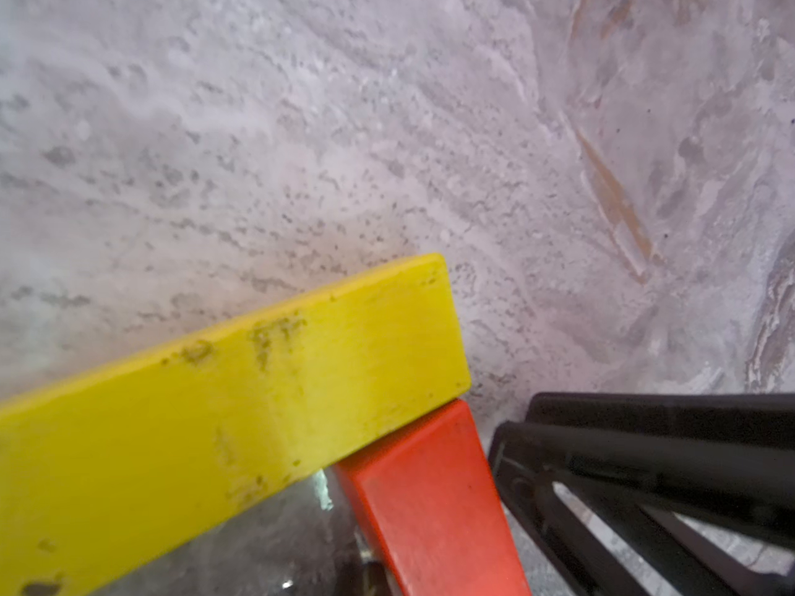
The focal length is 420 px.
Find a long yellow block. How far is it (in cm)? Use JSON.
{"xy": [72, 482], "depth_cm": 5.9}
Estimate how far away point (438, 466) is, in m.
0.087
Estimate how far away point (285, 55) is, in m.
0.081
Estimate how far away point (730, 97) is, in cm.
14.7
